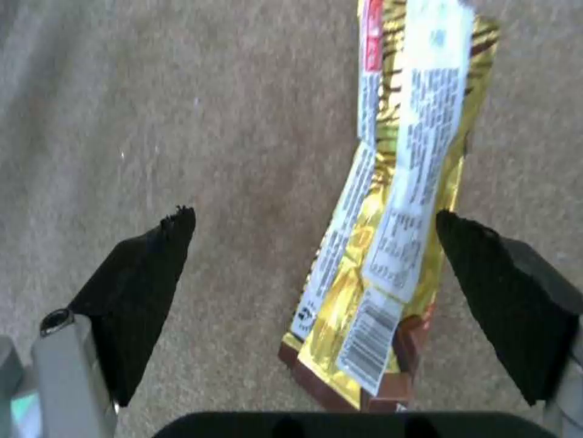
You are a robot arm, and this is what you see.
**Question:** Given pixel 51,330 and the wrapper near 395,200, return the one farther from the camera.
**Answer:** The wrapper near 395,200

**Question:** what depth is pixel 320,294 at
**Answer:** 0.186m

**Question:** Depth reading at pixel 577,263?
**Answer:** 0.155m

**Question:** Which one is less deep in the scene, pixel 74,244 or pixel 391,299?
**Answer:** Pixel 391,299

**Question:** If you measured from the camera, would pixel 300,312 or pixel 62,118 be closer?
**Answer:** Pixel 300,312

